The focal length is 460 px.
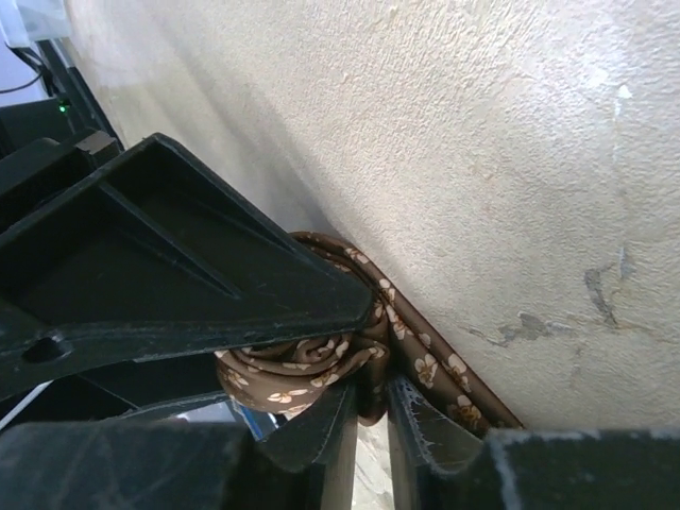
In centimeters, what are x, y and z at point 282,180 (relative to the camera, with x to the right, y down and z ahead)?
(-2.1, -2.8, 17.6)

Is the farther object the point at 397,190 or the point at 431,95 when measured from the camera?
the point at 397,190

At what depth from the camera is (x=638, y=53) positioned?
0.205ft

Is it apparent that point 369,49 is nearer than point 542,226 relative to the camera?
No

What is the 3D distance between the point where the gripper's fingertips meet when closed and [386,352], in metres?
0.015

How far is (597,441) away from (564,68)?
6.2cm

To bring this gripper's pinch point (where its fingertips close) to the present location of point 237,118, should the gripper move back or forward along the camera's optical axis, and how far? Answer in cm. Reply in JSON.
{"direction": "forward", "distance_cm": 4.2}

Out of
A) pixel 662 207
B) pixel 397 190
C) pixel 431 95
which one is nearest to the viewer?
pixel 662 207

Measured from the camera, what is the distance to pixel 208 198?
0.462ft

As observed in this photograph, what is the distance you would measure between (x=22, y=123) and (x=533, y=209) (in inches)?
19.24

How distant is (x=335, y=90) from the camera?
0.126m

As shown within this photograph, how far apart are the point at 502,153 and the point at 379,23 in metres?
0.042

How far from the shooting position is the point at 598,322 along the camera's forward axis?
0.084m

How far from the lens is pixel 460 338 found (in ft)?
0.398

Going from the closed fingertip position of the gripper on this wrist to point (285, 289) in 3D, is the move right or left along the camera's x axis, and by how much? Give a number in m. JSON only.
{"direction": "left", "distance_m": 0.025}

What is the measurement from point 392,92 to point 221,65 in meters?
0.099

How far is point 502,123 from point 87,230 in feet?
0.356

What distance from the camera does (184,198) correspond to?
0.144m

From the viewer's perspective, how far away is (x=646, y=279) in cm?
7.3

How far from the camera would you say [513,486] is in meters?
0.039

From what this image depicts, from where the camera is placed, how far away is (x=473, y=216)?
10.1 centimetres

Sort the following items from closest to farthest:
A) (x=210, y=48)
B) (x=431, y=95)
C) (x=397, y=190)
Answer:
(x=431, y=95) < (x=397, y=190) < (x=210, y=48)

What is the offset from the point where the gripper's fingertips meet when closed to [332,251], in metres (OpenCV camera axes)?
(-0.012, -0.039, 0.007)

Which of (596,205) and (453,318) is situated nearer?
(596,205)

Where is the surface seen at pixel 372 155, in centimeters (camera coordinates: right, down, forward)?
(0.9, -2.6, 12.3)

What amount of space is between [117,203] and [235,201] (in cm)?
3.0

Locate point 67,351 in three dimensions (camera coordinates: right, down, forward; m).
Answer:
(-0.062, 0.022, 0.110)
